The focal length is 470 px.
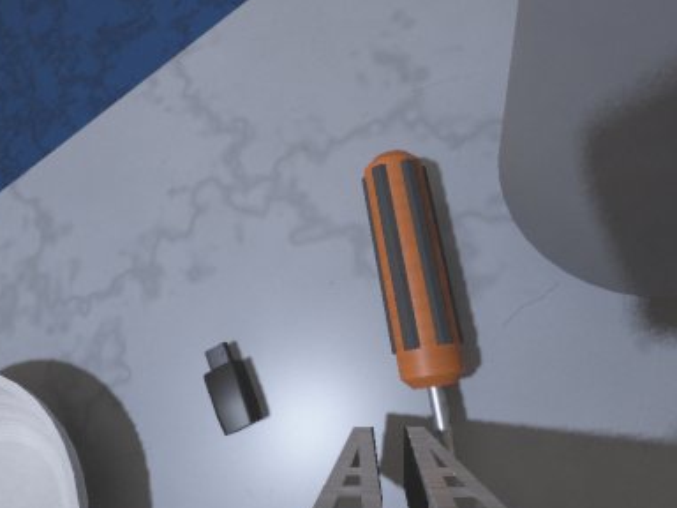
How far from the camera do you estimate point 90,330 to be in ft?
0.559

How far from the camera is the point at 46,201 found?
190 millimetres

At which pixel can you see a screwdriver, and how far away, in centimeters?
[415, 281], 12.4 centimeters

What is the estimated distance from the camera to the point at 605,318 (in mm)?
126

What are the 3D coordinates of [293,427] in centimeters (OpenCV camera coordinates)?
(-1.3, 5.3, 14.3)

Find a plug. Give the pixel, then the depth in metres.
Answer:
(230, 390), 0.142 metres

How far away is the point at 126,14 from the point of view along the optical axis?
143.9 cm

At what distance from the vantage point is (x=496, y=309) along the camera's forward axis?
0.134m

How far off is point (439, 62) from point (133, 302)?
136 millimetres

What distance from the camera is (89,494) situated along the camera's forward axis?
156mm

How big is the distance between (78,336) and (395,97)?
14.2 cm

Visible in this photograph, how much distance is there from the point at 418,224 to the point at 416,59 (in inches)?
2.63

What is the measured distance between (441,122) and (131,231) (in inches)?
4.68

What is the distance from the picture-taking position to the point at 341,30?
6.69 inches

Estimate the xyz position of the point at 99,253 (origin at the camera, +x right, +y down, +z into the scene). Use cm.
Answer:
(-9.0, 0.0, 17.7)

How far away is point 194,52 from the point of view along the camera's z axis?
7.34 inches
